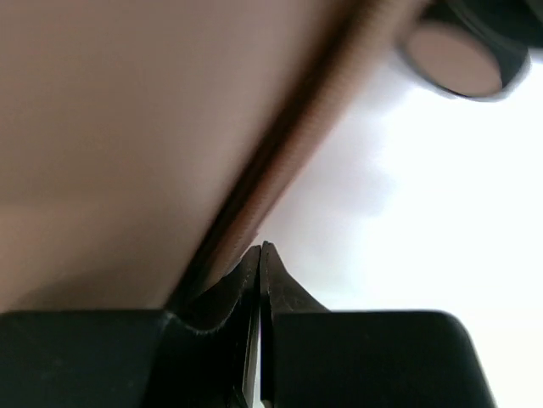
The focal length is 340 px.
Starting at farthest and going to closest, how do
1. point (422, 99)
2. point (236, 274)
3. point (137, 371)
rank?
point (422, 99), point (236, 274), point (137, 371)

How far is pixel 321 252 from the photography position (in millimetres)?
221

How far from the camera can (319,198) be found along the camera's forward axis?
0.209 m

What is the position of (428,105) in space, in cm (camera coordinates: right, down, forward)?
(8.4, -5.4, 17.9)

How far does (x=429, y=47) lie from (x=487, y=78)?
0.102 ft

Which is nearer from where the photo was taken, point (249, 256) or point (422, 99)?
point (249, 256)

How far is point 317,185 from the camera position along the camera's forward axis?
20.7cm

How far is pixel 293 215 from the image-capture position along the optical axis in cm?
21.6

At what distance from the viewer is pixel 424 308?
21.9 cm

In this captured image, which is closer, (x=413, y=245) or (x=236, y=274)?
(x=236, y=274)

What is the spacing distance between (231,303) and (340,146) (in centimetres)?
13.7

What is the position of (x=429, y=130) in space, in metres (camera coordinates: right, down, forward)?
(0.086, -0.042, 0.184)

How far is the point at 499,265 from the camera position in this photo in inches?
7.82

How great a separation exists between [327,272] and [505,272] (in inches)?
4.17

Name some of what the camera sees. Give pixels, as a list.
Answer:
- wheel [450,68]

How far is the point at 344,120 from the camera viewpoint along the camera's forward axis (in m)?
0.190

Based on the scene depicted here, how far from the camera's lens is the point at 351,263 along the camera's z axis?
0.220 meters

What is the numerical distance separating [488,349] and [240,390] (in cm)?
21.8
